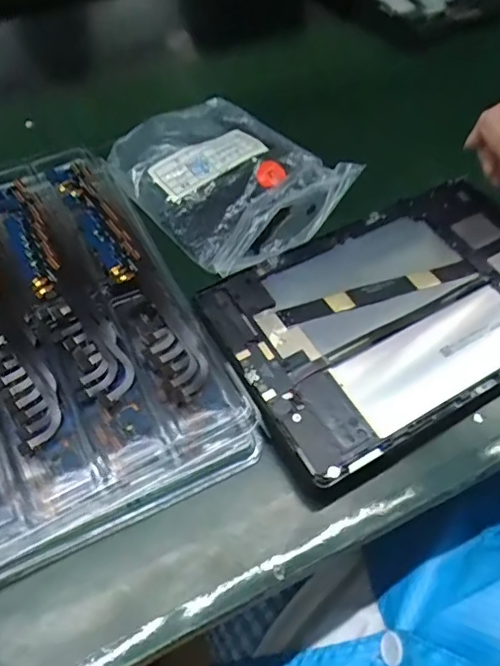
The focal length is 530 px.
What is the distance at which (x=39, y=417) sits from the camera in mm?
290

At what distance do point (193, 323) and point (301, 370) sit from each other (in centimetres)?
7.4

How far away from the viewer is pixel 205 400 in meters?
0.307

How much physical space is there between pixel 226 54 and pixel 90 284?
3.256 feet

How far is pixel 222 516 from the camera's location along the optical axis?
29.3cm

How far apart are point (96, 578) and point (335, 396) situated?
0.531 ft

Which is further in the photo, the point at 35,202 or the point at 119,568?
the point at 35,202

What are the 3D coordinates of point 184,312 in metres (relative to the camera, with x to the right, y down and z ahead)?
(-0.041, -0.013, 0.334)

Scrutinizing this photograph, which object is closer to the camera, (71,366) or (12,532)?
(12,532)

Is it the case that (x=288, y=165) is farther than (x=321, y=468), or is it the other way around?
(x=288, y=165)

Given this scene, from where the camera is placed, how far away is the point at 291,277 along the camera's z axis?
1.321ft

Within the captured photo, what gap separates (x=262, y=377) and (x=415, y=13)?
448 mm

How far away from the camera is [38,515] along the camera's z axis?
0.274 meters

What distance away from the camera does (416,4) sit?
0.523m

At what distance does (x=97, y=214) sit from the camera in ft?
1.228

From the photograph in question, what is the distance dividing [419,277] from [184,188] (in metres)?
0.186

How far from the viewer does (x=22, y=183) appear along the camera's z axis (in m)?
0.383

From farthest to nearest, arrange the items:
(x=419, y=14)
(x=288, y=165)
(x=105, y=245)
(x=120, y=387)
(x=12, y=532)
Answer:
(x=419, y=14) → (x=288, y=165) → (x=105, y=245) → (x=120, y=387) → (x=12, y=532)

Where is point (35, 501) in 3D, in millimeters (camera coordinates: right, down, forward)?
(-113, 89, 277)

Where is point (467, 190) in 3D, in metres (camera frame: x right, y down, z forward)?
(0.163, -0.107, 0.395)

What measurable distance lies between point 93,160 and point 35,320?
0.144 metres

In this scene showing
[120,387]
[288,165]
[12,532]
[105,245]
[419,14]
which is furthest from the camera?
[419,14]

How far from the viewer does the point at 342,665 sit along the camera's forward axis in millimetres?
348
